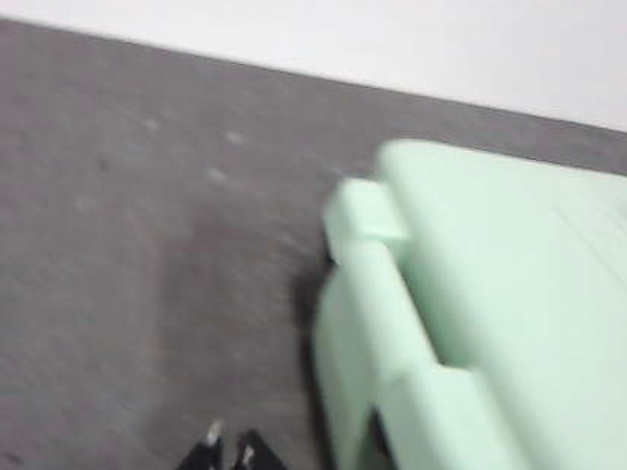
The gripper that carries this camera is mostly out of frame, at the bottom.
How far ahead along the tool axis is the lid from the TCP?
Around 11.5 centimetres to go.
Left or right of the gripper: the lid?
right
